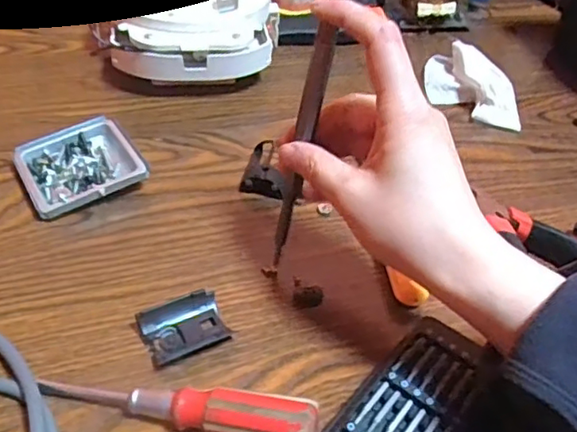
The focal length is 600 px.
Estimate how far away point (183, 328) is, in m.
0.306
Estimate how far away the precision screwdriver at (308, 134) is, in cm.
31.4
